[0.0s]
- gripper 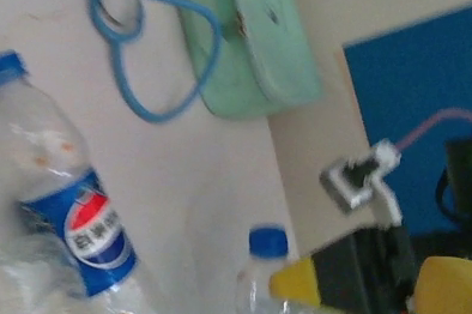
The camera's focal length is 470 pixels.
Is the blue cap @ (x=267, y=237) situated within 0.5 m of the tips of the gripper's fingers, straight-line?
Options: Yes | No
Yes
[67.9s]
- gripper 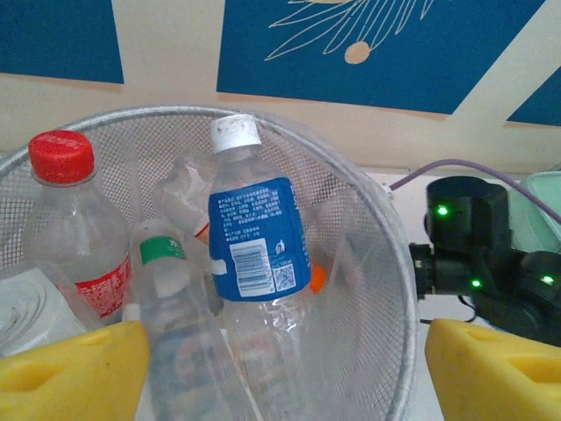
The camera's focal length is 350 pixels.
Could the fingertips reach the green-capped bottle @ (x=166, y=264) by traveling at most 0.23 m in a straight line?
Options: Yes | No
Yes
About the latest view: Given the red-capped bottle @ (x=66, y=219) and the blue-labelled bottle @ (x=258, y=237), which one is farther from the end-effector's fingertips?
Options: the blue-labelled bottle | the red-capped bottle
the red-capped bottle
